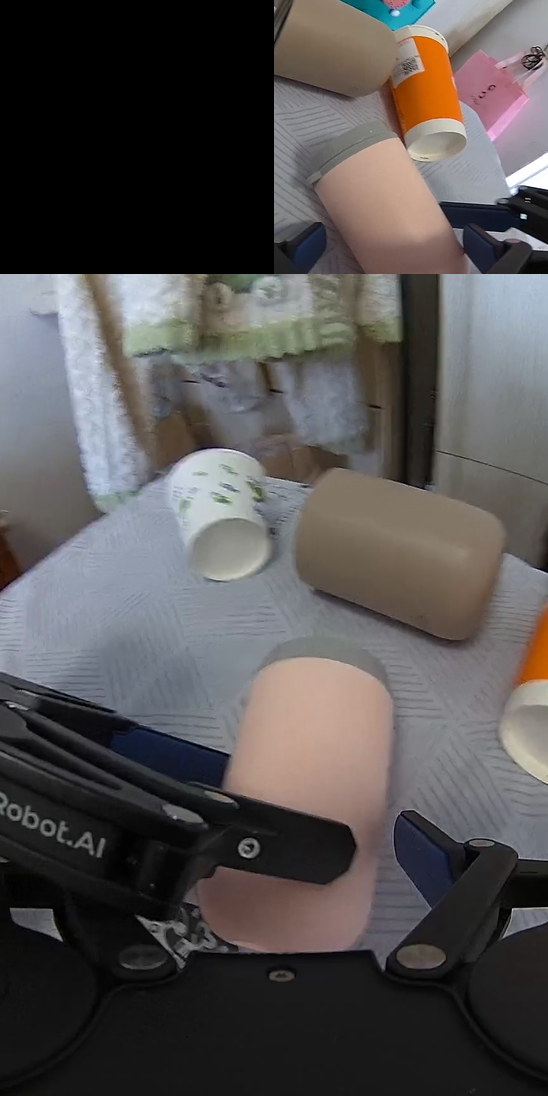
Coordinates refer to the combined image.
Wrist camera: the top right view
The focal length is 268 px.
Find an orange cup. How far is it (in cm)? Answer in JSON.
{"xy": [425, 94], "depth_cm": 23.8}
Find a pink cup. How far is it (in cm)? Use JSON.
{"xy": [385, 219], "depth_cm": 13.2}
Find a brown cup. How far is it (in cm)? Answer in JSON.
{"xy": [325, 48], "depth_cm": 17.1}
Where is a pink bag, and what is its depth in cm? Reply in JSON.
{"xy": [492, 94], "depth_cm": 89.4}
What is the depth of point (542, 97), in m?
0.815
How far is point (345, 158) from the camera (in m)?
0.135
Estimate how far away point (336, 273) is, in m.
0.149
